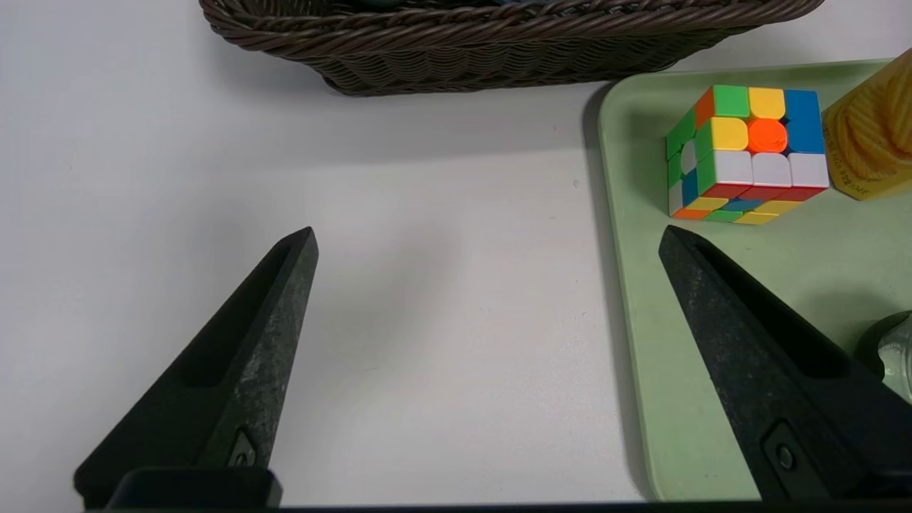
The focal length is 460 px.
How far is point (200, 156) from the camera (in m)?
0.30
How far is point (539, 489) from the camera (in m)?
0.25
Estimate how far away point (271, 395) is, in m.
0.09
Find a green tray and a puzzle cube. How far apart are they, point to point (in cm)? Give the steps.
Green tray: pixel (828, 255), depth ~ 27.2 cm
Puzzle cube: pixel (745, 157), depth ~ 22.9 cm
Difference in the image plane ~ 9.2 cm
Depth difference = 27.2 - 22.9 = 4.3 cm
Distance = sqrt(difference in the image plane**2 + depth difference**2) = sqrt(9.2**2 + 4.3**2) = 10.2 cm
